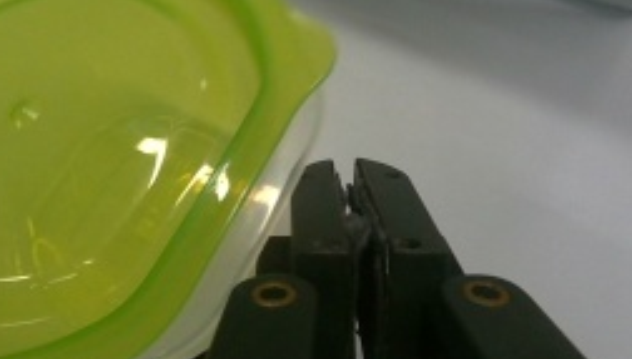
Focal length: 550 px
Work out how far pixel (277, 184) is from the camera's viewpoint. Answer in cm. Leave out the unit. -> 15.7
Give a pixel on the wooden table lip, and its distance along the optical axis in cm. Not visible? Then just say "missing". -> missing
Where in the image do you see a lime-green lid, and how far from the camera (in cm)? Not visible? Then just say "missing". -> (21, 154), 16.5 centimetres
